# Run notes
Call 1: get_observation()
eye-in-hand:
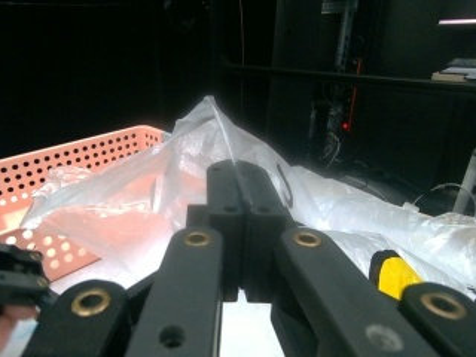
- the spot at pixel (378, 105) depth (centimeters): 188
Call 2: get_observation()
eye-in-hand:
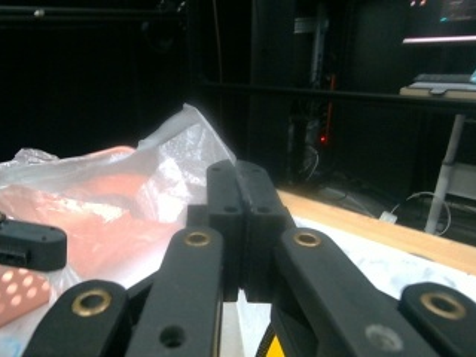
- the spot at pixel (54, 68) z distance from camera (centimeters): 108
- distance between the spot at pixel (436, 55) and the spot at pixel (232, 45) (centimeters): 100
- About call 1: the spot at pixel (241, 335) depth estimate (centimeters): 27
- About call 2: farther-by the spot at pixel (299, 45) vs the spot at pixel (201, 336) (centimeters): 187
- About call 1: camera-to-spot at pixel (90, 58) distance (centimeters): 114
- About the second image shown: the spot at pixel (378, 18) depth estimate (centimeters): 177
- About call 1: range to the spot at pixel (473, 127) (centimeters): 149
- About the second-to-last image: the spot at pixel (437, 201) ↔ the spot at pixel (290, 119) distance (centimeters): 82
